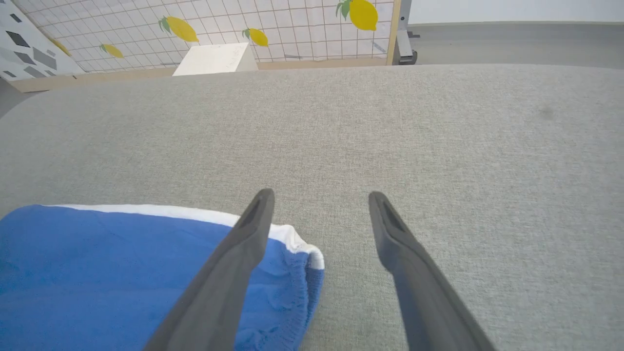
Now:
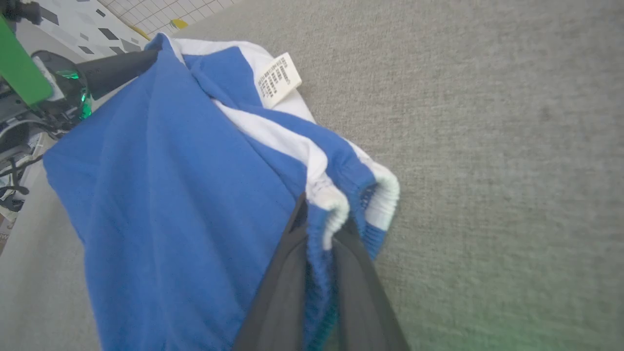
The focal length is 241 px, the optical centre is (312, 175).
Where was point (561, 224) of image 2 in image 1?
[354, 232]
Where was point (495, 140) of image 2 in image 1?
[337, 199]
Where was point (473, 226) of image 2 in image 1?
[325, 234]
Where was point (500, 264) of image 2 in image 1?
[333, 248]
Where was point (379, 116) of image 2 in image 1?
[293, 183]
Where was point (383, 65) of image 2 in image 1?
[297, 158]
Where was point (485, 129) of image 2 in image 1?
[334, 195]
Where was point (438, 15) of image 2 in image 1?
[324, 138]
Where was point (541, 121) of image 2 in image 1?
[354, 193]
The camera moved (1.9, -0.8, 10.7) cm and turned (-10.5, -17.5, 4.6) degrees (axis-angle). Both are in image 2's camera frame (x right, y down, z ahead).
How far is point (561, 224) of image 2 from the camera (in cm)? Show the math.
Same point in image 1: (354, 232)
Lens distortion: too large to triangulate
Estimated depth ≈ 6.7 cm
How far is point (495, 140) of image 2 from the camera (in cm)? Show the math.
Same point in image 1: (337, 199)
Lens distortion: small
Corrected for the turn = (337, 199) rotated by (10.5, 17.5, -4.6) degrees = (417, 149)
Parallax in x = 417 - 495 = -78 px
Pixels from centre = 417 - 312 = 105 px
Depth = (focal length · move right - pixels from centre · move ahead) / parallax = (241 · 1.9 - 105 · 10.7) / (-78) = (457.9 - 1123.5) / (-78) = -665.6 / (-78) = 8.5 cm
